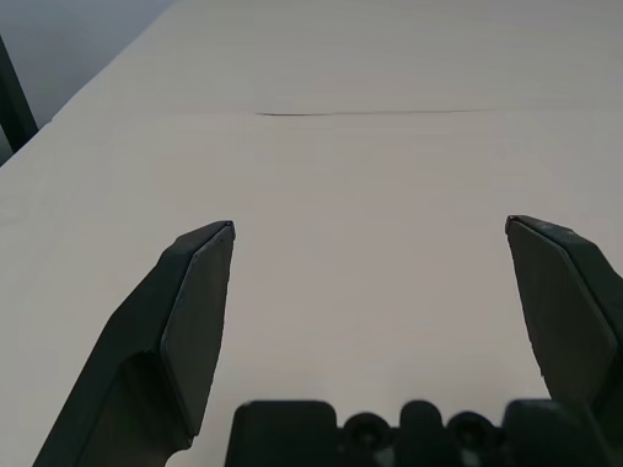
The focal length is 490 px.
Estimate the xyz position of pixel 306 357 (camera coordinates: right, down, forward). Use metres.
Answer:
(-0.002, 0.052, 0.206)

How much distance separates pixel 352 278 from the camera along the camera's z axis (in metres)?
0.242

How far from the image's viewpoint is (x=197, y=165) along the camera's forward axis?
33.3 centimetres

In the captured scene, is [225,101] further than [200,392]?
Yes

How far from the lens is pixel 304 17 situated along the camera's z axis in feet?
1.982

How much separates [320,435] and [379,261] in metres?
0.190

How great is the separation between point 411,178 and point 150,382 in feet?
0.823

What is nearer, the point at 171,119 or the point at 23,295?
the point at 23,295

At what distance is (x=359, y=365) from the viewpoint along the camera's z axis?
0.202m

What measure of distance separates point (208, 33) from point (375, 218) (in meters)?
0.399

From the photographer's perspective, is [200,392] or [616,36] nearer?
[200,392]

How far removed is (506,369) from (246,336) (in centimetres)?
11.1

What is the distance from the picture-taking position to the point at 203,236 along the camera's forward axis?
111mm

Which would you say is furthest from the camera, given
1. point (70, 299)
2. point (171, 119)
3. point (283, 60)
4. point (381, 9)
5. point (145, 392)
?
point (381, 9)

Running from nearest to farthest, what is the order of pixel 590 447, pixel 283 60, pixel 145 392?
pixel 590 447, pixel 145 392, pixel 283 60

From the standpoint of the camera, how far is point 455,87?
16.55 inches

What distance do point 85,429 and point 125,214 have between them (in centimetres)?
23.8

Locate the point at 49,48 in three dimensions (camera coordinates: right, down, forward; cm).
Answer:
(-58.0, -41.1, 107.7)

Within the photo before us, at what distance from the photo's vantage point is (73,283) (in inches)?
9.63

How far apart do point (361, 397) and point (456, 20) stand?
0.531 metres

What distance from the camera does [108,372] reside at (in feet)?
0.251

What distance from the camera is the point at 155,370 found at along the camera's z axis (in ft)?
0.272

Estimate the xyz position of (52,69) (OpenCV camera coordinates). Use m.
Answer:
(-0.591, -0.376, 1.110)
